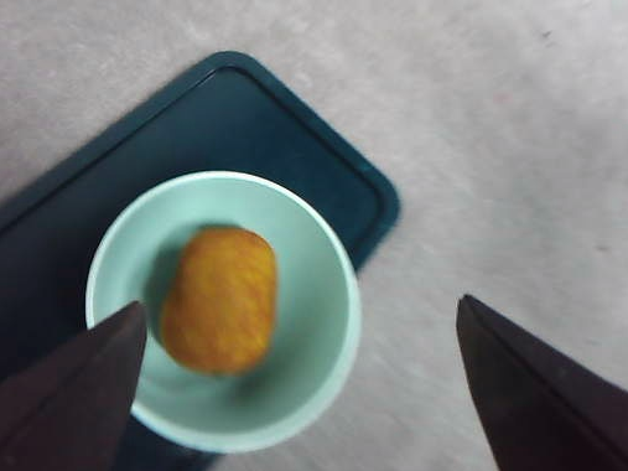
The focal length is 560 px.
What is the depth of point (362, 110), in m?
0.397
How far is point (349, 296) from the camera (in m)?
0.271
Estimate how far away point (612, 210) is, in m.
0.431
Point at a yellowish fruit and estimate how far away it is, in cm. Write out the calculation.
Pixel: (219, 300)
Edge pixels: (200, 371), (247, 230)
Span in the image = sqrt((247 - 200)**2 + (371 - 230)**2) = 149 px
True span ~ 7.0 cm
Depth = focal length * true span / span in the image = 560 * 7.0 / 149 = 26.3 cm
